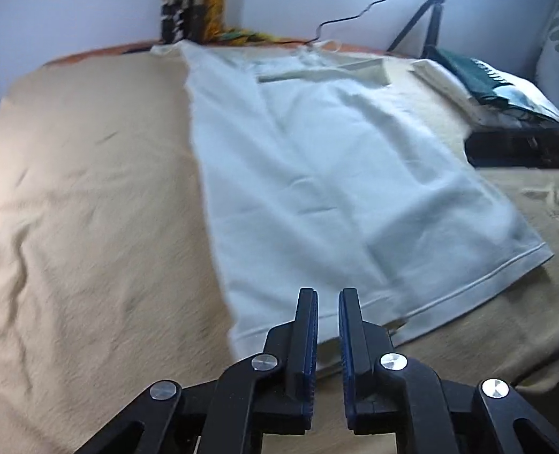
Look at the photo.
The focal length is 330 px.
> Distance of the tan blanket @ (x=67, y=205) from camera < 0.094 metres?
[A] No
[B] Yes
A
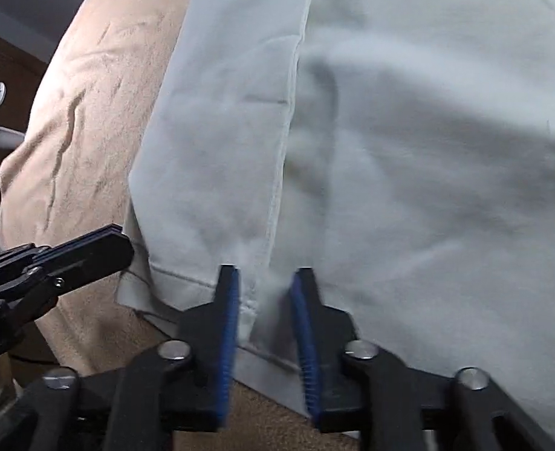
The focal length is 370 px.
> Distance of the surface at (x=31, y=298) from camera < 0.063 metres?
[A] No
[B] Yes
A
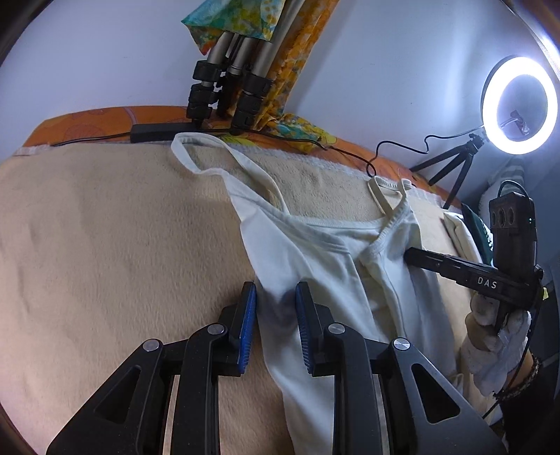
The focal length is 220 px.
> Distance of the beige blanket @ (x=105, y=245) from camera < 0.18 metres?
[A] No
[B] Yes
B
